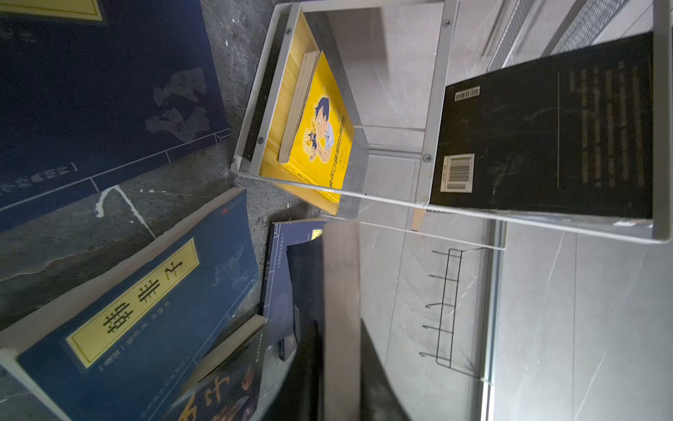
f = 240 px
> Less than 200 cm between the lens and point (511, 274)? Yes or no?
yes
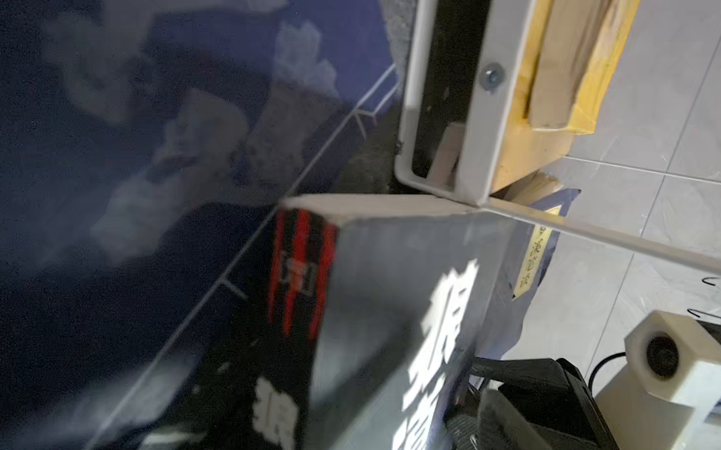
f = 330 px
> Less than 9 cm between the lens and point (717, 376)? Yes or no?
no
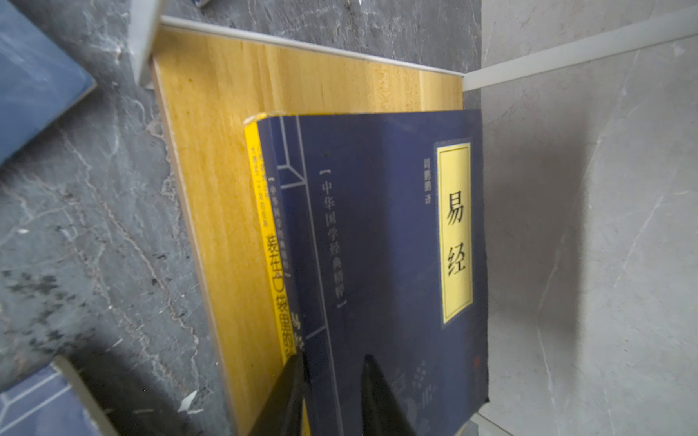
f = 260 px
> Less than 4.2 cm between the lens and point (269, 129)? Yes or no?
no
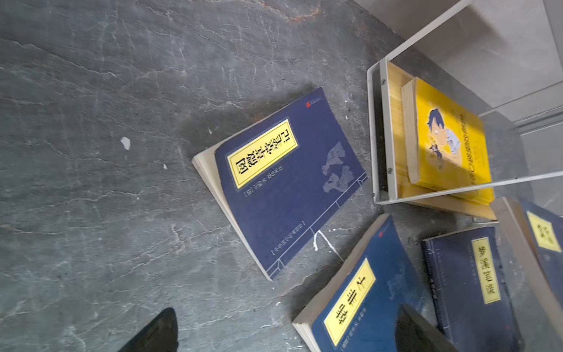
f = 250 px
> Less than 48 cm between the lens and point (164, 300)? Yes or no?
yes
